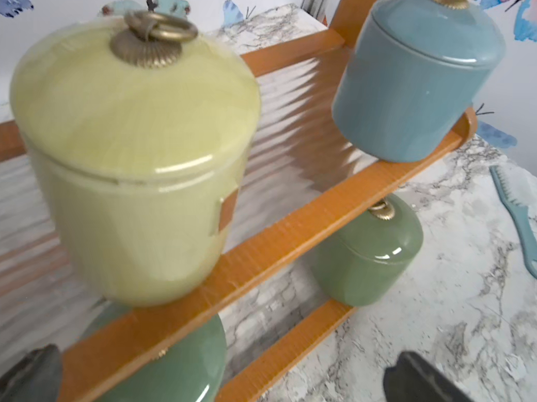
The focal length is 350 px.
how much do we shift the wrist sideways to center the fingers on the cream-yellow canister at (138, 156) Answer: That's 2.1 cm to the left.
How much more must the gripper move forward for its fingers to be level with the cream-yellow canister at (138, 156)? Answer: Close to 2.0 cm.
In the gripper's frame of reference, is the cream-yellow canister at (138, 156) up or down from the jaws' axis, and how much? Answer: It's 4.9 cm up.
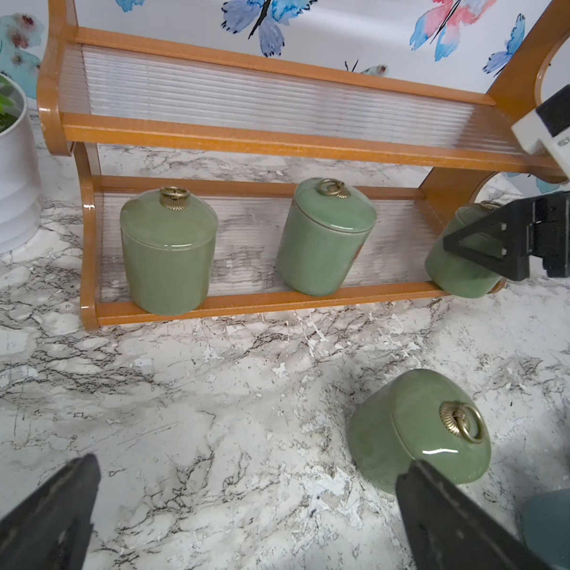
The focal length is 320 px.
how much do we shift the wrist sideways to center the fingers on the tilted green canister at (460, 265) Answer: That's 23.1 cm to the right.
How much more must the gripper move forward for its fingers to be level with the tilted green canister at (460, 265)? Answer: Close to 25.4 cm.
